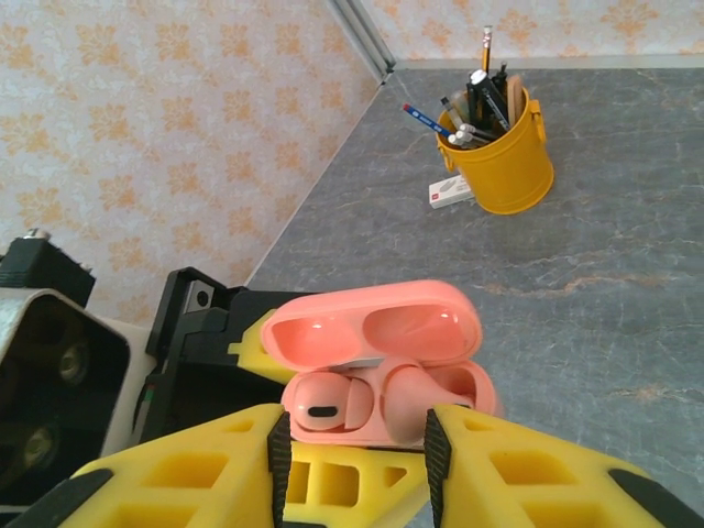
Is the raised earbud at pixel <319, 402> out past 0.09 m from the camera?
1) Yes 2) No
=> 1)
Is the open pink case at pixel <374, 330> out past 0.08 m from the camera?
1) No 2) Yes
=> 2)
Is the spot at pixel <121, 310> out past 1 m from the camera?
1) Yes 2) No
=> 2)
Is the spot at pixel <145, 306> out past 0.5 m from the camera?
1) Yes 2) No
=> 1)
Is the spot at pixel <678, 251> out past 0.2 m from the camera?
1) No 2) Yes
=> 2)
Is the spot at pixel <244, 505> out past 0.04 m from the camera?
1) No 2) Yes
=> 2)
